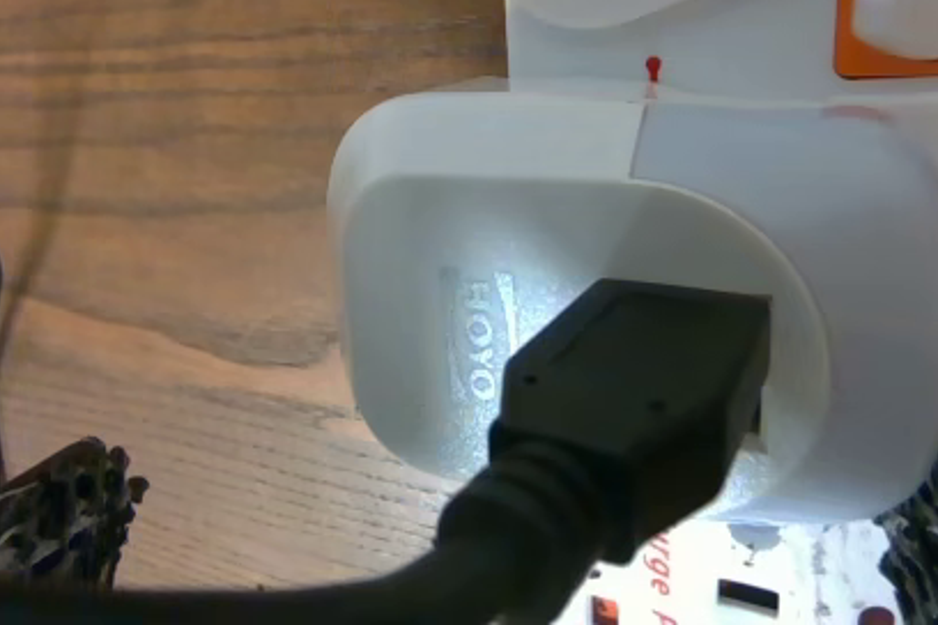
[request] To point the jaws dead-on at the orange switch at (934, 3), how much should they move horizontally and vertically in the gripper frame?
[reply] right by 5.4 centimeters and up by 5.7 centimeters
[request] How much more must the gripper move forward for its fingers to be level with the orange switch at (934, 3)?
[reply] about 1.5 centimeters
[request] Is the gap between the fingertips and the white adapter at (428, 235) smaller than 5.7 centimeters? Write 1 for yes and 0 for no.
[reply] 1
